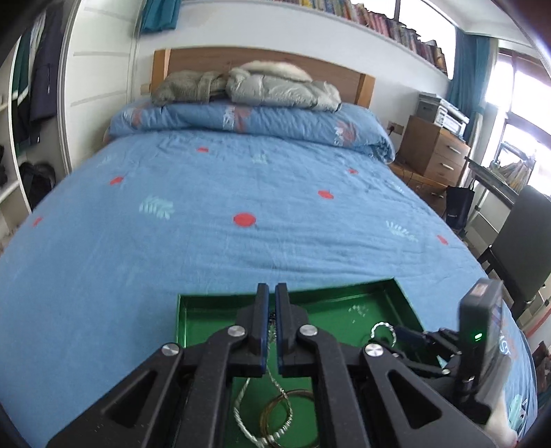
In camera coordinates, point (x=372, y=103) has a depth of 1.34 metres.
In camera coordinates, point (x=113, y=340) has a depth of 0.16 metres.
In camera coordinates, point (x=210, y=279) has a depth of 0.27 metres.
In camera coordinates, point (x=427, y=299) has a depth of 0.30 metres.
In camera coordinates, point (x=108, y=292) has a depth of 0.21 metres.
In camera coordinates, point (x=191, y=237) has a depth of 0.33 metres.
